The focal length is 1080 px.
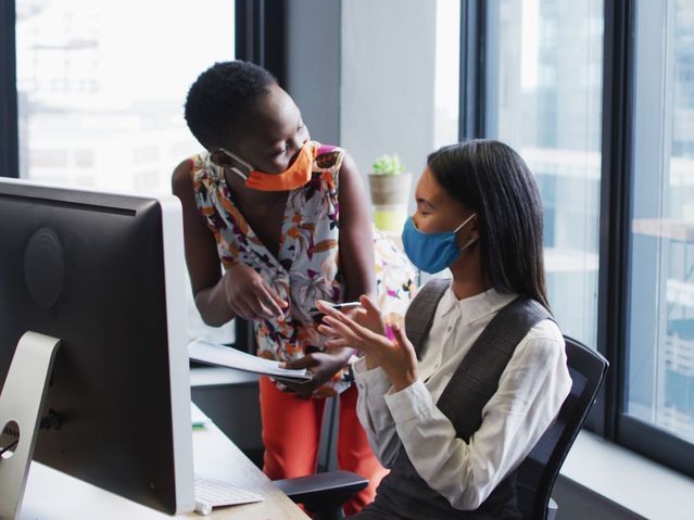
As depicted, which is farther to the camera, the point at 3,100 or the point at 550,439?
the point at 3,100

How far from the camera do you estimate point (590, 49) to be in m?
2.96

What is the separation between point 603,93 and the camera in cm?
284

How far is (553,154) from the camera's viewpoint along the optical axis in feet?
10.4

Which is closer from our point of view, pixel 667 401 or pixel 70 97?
pixel 667 401

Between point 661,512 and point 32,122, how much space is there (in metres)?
2.57

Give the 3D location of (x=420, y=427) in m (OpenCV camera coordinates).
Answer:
(0.12, 0.27, 1.72)

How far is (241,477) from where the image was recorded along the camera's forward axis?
1.82 metres

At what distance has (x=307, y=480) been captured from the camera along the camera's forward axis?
1.88 m

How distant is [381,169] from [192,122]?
1.20 meters

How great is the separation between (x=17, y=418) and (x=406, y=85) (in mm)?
2375

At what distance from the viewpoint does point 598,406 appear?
2.86 meters

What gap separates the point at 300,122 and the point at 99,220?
89 centimetres

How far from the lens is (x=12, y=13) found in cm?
373

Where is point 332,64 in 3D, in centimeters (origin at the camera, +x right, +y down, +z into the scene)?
(-5, -67, 368)

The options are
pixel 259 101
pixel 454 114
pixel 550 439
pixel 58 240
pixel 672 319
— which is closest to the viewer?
pixel 58 240

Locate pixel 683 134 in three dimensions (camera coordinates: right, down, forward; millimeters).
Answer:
(822, -307, 2623)

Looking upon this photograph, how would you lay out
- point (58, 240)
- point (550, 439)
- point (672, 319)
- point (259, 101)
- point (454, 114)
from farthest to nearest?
point (454, 114), point (672, 319), point (259, 101), point (550, 439), point (58, 240)

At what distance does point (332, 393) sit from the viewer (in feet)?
7.57

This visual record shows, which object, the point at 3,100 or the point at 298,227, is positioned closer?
the point at 298,227

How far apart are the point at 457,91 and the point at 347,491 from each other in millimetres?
2067

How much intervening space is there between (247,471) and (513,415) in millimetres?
477

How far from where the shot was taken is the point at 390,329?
1.96 meters
